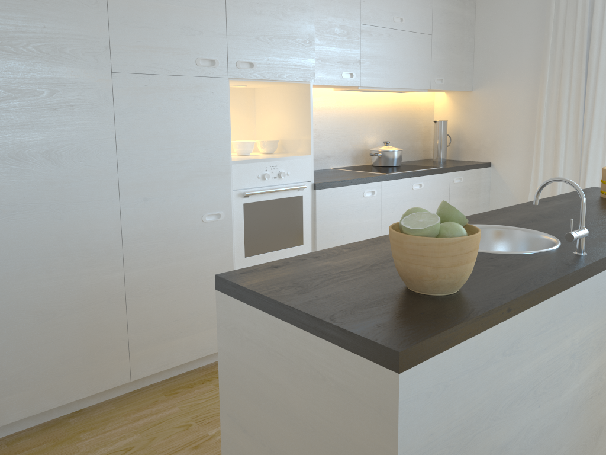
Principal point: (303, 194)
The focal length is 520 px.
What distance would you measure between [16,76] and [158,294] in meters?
1.15

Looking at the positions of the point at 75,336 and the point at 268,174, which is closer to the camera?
the point at 75,336

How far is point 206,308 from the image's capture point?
9.02ft

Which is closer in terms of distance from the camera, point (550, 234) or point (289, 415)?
point (289, 415)

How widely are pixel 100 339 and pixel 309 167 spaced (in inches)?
57.8

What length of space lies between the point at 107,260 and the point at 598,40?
3.49 m

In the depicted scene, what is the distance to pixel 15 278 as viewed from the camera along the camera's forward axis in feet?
7.02

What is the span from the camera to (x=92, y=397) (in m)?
2.49

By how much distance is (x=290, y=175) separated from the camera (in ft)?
10.0

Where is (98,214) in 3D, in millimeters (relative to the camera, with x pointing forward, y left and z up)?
(2331, 910, -90)

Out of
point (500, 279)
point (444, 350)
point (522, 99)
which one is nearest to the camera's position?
point (444, 350)

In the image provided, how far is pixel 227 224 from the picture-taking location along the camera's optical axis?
278cm

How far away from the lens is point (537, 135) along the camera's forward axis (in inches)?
160

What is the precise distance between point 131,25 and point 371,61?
182 cm

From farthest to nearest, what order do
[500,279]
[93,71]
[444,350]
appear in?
[93,71] > [500,279] > [444,350]

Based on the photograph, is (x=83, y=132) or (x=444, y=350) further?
(x=83, y=132)

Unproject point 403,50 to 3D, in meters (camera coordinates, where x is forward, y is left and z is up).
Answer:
(3.86, -0.74, 1.06)

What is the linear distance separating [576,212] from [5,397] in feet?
8.10

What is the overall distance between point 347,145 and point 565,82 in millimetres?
1657

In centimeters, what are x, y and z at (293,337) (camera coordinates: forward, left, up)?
(111, 2, -31)

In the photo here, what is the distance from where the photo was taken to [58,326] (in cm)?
227

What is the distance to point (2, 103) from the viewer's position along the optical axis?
2042 mm

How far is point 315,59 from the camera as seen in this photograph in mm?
3323
